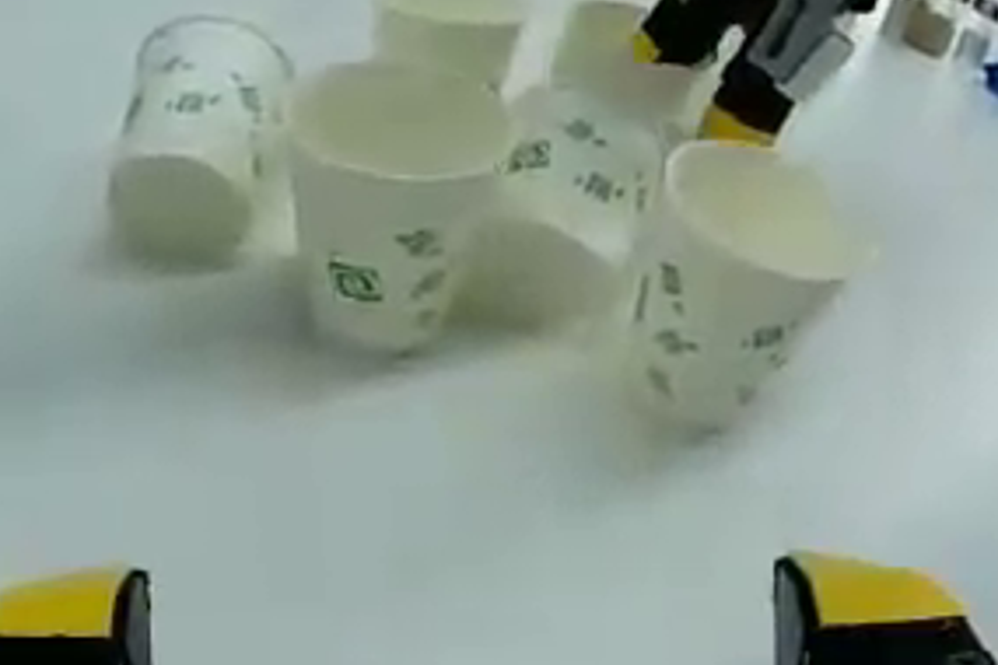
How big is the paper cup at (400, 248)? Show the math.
Actual span ≈ 9.8 cm
Edge pixels: (400, 64), (400, 351)
Span in pixels = 351 - 64 = 287 px
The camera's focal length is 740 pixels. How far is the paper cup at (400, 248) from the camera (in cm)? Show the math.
Depth = focal length * actual span / span in pixels = 740 * 9.8 / 287 = 25.3 cm
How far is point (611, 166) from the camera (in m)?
0.267
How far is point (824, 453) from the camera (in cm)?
24.4
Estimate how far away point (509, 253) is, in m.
0.256
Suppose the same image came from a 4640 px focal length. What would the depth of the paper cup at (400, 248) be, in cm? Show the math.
Depth = focal length * actual span / span in pixels = 4640 * 9.8 / 287 = 158.4 cm
